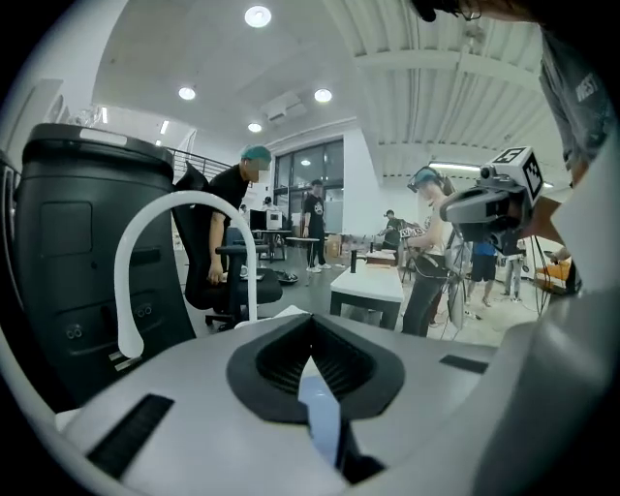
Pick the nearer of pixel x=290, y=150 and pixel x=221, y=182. pixel x=221, y=182
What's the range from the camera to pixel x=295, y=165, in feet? 18.2 feet
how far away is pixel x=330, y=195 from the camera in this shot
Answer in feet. 16.4 feet
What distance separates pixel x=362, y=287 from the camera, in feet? 2.6 feet
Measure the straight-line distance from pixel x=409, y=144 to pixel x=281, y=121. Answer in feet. 14.1 feet
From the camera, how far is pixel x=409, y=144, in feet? 7.0 feet
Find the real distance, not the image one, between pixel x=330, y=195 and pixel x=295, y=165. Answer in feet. 6.8 feet
